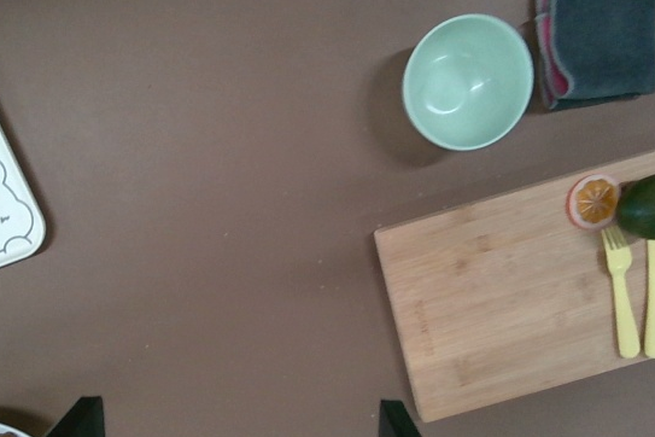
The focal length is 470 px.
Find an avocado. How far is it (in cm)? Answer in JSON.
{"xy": [639, 199], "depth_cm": 45.4}
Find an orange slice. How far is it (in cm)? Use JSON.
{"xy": [591, 203], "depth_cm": 49.2}
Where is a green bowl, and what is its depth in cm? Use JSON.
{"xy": [468, 81], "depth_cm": 46.5}
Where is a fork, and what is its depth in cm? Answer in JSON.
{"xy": [618, 251], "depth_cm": 50.1}
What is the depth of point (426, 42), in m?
0.43
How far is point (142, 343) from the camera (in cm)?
53.2
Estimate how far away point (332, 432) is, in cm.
56.0
